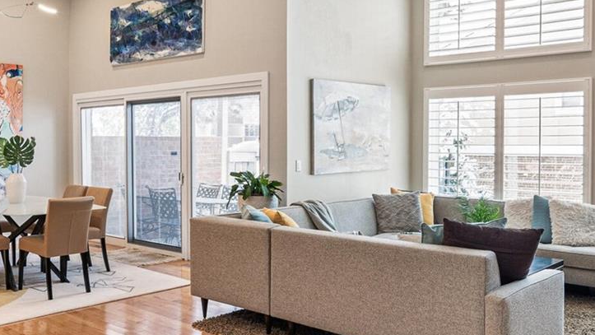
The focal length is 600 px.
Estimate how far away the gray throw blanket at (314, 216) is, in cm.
530.1
